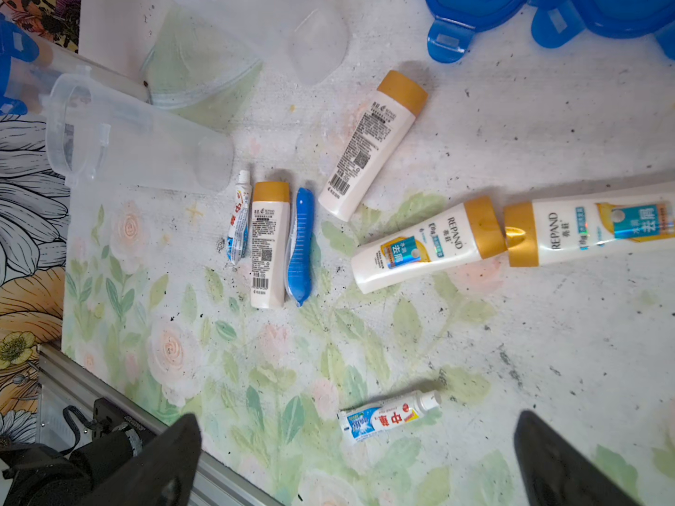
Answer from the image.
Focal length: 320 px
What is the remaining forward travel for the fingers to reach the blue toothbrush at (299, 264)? 20.6 centimetres.
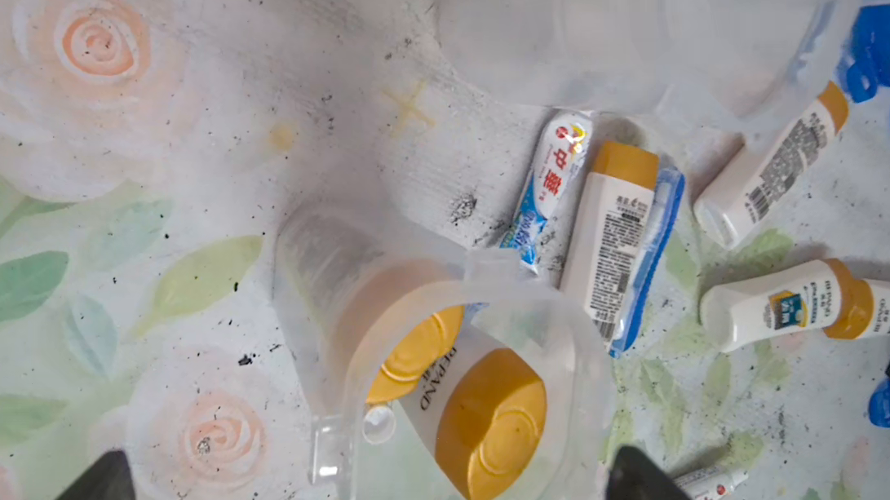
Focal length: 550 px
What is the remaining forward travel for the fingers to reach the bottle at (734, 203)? 21.5 centimetres.
